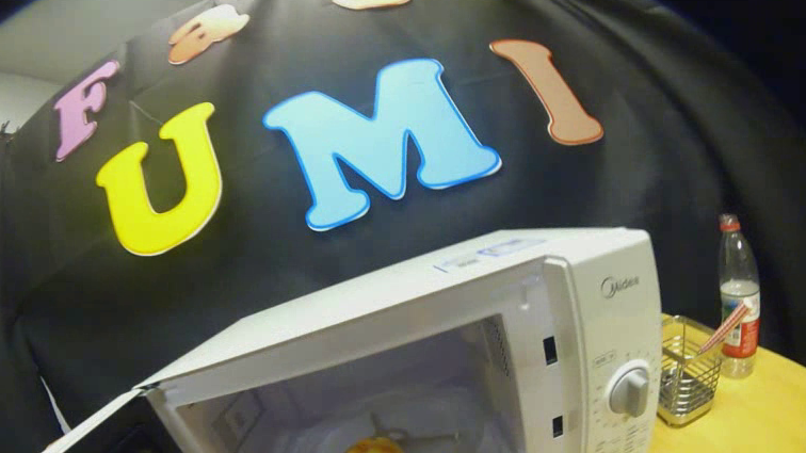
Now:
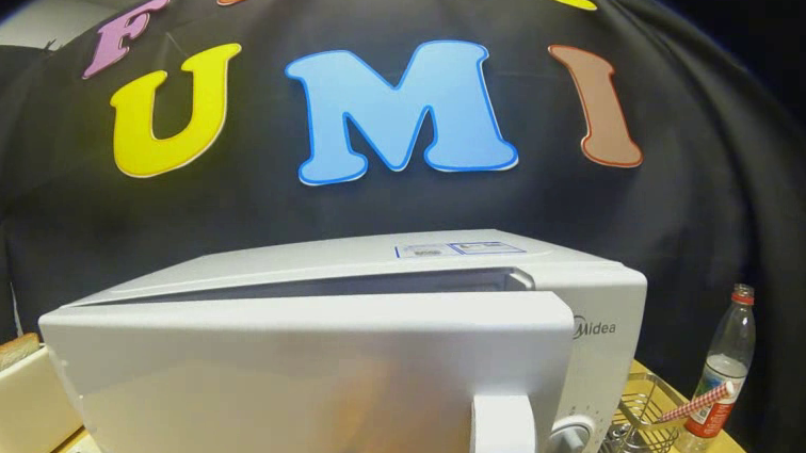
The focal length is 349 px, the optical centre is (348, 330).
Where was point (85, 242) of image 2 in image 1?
[113, 324]
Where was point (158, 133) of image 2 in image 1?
[157, 207]
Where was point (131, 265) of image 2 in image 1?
[170, 342]
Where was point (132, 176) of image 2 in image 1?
[143, 255]
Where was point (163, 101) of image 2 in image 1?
[152, 174]
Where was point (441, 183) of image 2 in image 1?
[441, 200]
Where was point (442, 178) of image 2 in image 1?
[440, 195]
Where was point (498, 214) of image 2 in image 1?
[500, 215]
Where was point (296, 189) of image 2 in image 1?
[309, 237]
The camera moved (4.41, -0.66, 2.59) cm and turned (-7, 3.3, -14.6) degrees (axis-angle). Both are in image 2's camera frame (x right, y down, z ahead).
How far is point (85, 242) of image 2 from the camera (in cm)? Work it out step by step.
Same point in image 1: (113, 324)
Lens distortion: too large to triangulate
Estimated depth ≈ 56.1 cm
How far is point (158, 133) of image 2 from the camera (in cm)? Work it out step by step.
Same point in image 1: (157, 207)
Lens distortion: too large to triangulate
Estimated depth ≈ 48.6 cm
